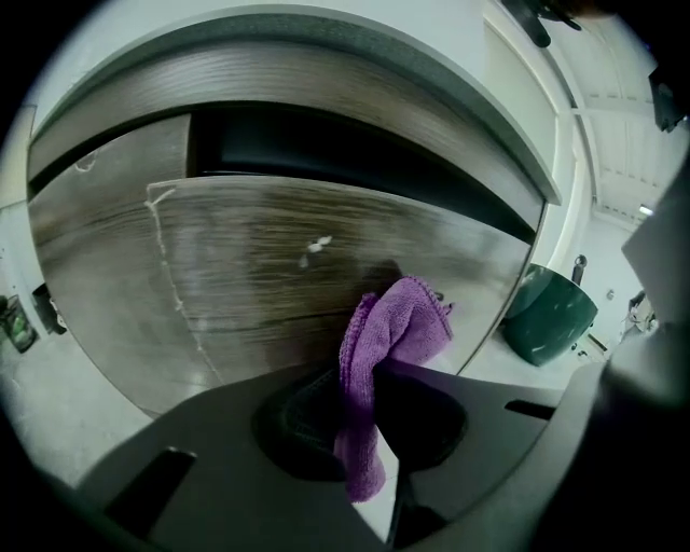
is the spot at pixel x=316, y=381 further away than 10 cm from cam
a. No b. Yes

a

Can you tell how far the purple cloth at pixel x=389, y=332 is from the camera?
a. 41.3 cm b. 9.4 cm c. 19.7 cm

b

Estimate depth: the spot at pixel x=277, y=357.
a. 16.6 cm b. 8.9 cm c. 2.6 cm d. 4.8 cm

b

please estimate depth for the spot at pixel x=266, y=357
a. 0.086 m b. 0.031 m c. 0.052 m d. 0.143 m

a

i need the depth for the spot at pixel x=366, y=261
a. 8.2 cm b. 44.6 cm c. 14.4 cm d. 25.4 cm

a

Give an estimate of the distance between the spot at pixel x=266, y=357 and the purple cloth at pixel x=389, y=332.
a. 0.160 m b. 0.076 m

b

